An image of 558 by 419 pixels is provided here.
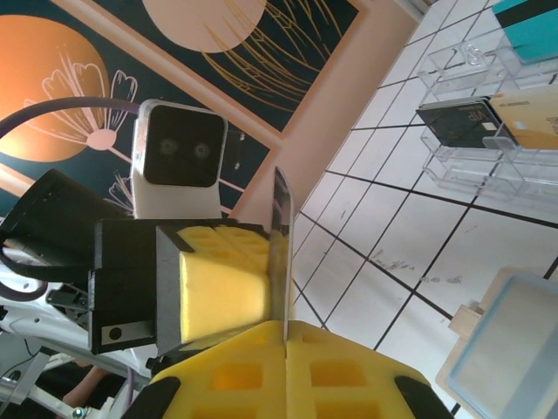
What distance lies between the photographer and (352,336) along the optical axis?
1.243 feet

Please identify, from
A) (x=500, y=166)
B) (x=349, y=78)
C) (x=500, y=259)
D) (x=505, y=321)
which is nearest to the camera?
(x=505, y=321)

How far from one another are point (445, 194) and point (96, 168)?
0.62 m

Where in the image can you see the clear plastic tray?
(488, 175)

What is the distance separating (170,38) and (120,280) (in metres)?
0.63

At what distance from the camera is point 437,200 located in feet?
1.23

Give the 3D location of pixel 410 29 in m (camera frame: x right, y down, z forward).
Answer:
(0.285, -0.398, 0.740)

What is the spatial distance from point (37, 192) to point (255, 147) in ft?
1.78

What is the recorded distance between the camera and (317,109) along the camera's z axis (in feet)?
2.41

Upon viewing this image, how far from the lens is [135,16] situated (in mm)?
644

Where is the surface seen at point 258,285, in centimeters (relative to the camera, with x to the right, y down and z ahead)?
(-0.7, 2.5, 12.2)

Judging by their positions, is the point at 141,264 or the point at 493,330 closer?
the point at 141,264

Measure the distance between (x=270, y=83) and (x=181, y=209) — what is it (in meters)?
0.58

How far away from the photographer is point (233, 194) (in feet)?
2.42

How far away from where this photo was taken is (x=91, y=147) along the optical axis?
66.0cm

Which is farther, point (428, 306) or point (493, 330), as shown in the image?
point (428, 306)

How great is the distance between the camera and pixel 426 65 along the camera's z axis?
56.6 cm

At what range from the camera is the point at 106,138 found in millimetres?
662

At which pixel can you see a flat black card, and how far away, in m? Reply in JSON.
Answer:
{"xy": [455, 122], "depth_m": 0.319}
